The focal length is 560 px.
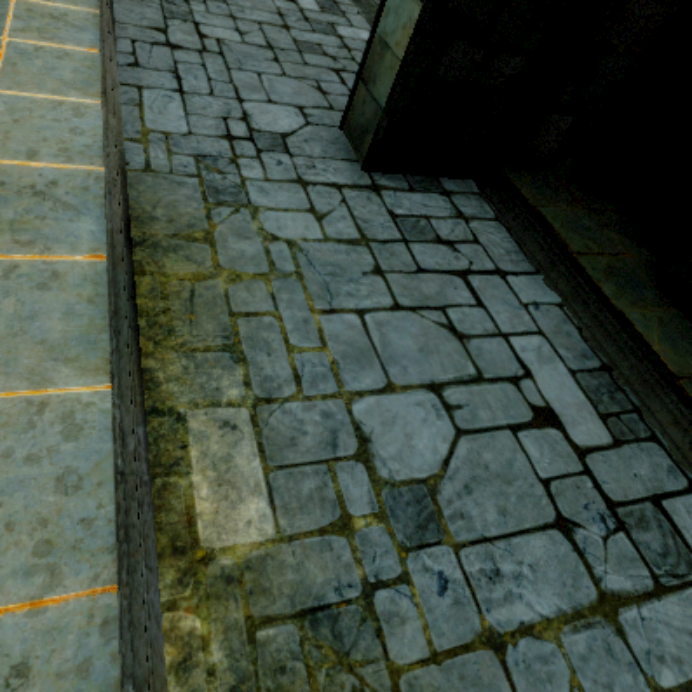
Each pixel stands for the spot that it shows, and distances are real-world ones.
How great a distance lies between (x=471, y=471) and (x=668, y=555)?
148 centimetres

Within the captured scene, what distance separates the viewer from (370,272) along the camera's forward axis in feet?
17.1

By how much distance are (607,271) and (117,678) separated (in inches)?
217

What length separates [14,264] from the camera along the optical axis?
12.0 feet

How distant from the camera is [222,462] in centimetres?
358

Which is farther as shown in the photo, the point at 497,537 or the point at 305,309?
the point at 305,309

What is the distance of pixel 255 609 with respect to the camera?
10.3ft

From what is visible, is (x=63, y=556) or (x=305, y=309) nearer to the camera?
(x=63, y=556)

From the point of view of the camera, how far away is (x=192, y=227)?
15.9 ft

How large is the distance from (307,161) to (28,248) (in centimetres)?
328

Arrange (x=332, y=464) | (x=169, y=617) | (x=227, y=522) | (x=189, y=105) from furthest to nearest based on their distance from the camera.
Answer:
1. (x=189, y=105)
2. (x=332, y=464)
3. (x=227, y=522)
4. (x=169, y=617)

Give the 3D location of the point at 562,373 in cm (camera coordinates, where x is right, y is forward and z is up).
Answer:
(191, 512, -22)

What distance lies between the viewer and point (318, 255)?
513 cm

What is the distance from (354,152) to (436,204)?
47.1 inches

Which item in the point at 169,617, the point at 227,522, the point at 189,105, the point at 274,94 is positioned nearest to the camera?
the point at 169,617

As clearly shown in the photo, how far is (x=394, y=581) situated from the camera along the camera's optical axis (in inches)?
137

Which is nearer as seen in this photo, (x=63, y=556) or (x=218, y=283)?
(x=63, y=556)

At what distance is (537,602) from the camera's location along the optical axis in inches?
145

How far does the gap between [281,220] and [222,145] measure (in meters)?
1.32

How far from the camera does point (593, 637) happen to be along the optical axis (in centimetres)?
367

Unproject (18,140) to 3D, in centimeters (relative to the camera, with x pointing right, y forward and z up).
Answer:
(-278, 443, 175)

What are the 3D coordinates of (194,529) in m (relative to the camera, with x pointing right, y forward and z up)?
(-0.87, 3.29, -1.02)

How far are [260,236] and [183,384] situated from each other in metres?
1.80
